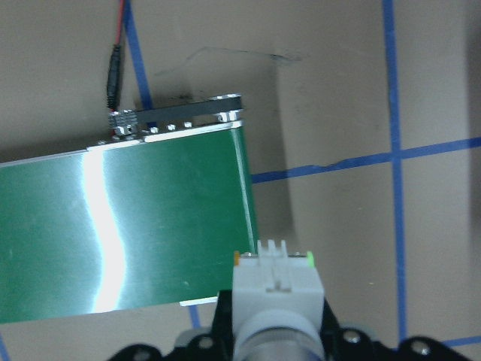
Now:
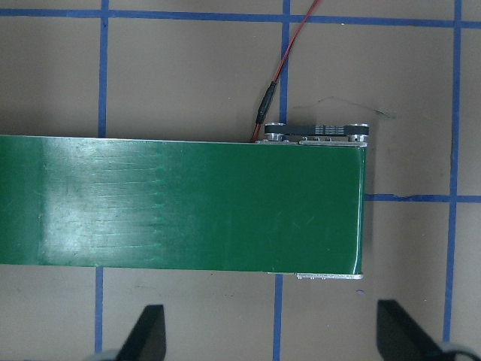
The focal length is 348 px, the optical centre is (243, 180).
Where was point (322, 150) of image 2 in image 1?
[180, 144]
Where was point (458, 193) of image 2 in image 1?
[403, 147]
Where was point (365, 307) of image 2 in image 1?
hidden
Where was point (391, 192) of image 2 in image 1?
[310, 162]
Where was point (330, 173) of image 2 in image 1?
[198, 171]
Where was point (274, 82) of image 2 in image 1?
[117, 45]
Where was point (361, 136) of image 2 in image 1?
[231, 113]
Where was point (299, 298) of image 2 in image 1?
hidden
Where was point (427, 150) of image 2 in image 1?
[352, 97]
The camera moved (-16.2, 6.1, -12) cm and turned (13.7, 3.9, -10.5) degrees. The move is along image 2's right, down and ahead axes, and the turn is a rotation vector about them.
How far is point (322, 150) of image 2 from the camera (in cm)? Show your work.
In image 1: (180, 144)
Lens distortion: small
Corrected for the turn = (180, 144) rotated by (-13.7, -3.9, 10.5) degrees = (155, 214)
Disparity in x = 155 - 322 = -167 px
Pixels from centre = 155 - 243 = -88 px
Depth = (focal length · move right - pixels from centre · move ahead) / disparity = (348 · (-16.2) - (-88) · (-12)) / (-167) = (-5637.6 - 1056) / (-167) = -6693.6 / (-167) = 40.1 cm
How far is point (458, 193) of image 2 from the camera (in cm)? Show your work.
In image 1: (403, 147)
Lens distortion: small
Corrected for the turn = (403, 147) rotated by (-13.7, -3.9, 10.5) degrees = (373, 257)
Disparity in x = 373 - 458 = -85 px
Pixels from centre = 373 - 243 = 130 px
Depth = (focal length · move right - pixels from centre · move ahead) / disparity = (348 · (-16.2) - 130 · (-12)) / (-85) = (-5637.6 - (-1560)) / (-85) = -4077.6 / (-85) = 48.0 cm
